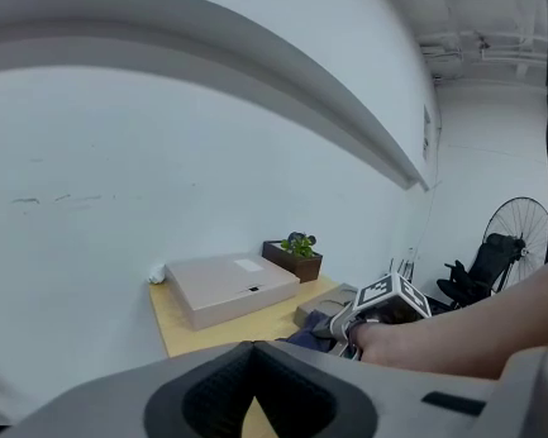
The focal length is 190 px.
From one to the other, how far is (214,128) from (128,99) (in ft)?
0.820

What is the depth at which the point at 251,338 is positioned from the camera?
0.340 m

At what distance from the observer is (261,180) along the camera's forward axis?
0.688 metres

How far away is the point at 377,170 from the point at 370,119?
20.58 inches

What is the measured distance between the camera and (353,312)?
0.226 meters

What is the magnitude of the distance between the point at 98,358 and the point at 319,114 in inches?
50.12

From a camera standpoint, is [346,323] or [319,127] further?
[319,127]

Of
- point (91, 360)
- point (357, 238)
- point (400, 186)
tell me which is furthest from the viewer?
point (400, 186)

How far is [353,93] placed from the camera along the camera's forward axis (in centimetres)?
68.7

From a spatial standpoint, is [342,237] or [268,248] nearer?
[268,248]

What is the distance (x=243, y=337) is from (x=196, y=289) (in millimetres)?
151

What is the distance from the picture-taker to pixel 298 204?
0.833 meters

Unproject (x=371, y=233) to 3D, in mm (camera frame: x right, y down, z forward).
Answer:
(758, 97, 1425)

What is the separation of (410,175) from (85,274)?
7.953 feet

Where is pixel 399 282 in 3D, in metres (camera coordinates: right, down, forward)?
(0.162, 0.076, 0.216)

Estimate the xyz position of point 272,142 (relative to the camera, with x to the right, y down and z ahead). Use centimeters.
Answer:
(-0.2, -27.9, 68.8)

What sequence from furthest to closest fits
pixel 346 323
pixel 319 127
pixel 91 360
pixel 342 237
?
pixel 342 237 > pixel 319 127 > pixel 91 360 > pixel 346 323

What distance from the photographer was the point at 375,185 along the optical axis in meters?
1.314

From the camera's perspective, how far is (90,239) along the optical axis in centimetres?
36.2

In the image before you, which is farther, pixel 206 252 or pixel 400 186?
pixel 400 186

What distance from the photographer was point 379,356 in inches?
6.15

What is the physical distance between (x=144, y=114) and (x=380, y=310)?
638mm

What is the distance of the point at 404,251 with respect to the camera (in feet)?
7.667
